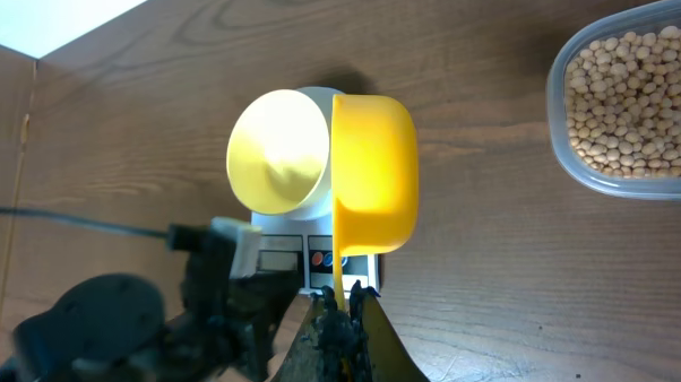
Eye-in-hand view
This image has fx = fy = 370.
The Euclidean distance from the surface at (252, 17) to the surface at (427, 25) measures 25.4 centimeters.
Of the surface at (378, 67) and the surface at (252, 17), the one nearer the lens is the surface at (378, 67).
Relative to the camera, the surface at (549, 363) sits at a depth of 28.7 centimeters.
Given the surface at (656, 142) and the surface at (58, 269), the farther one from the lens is the surface at (58, 269).
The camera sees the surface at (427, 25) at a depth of 37.6 centimeters.
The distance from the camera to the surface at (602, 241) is 28.1 centimeters.
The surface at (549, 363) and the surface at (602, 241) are 10.3 centimeters apart.
